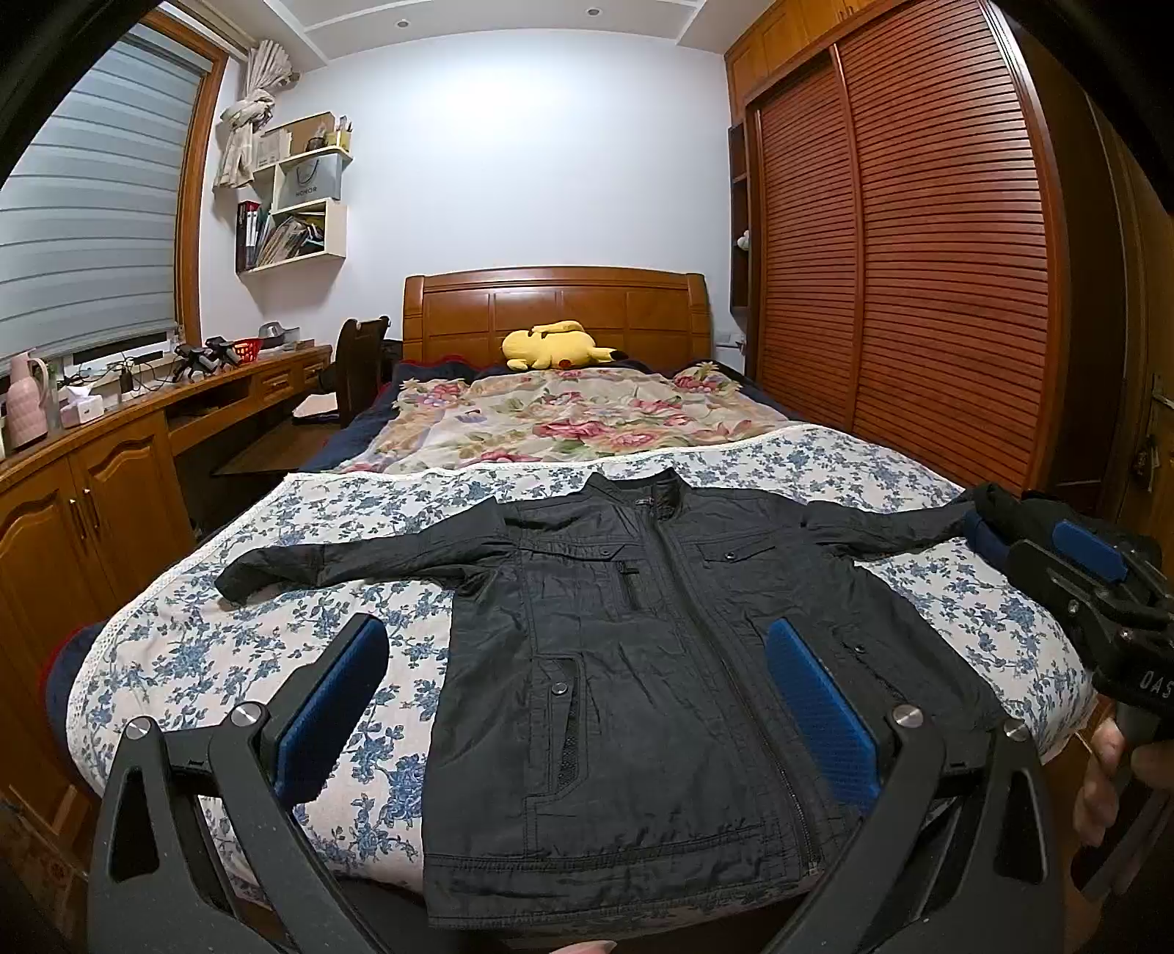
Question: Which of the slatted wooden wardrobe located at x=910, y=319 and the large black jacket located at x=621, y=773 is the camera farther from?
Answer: The slatted wooden wardrobe

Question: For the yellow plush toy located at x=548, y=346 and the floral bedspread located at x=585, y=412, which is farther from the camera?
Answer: The yellow plush toy

